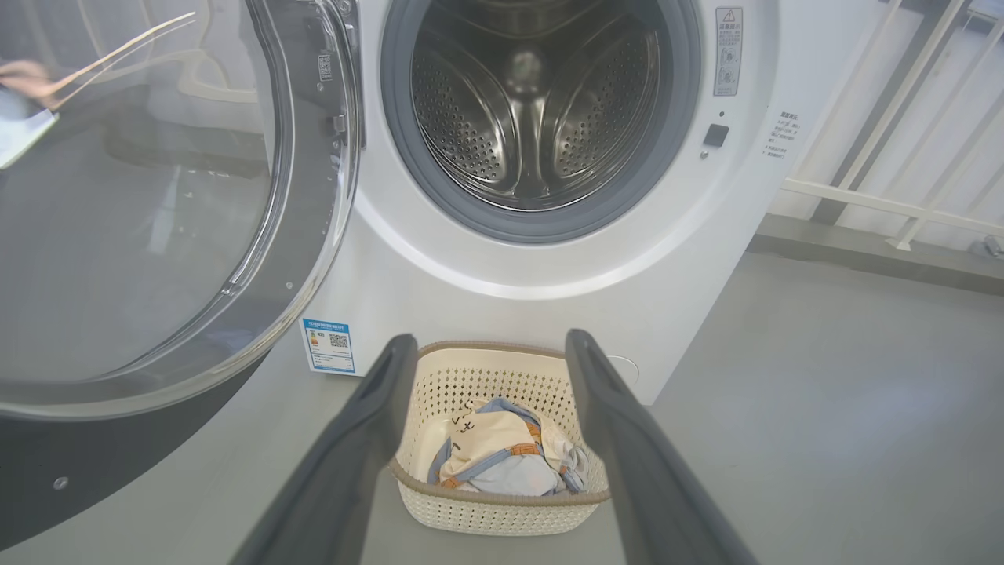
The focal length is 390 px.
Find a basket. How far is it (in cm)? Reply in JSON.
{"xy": [468, 369], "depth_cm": 56.5}
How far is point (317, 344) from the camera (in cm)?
57.5
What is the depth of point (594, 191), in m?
0.46
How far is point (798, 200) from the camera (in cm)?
136.9
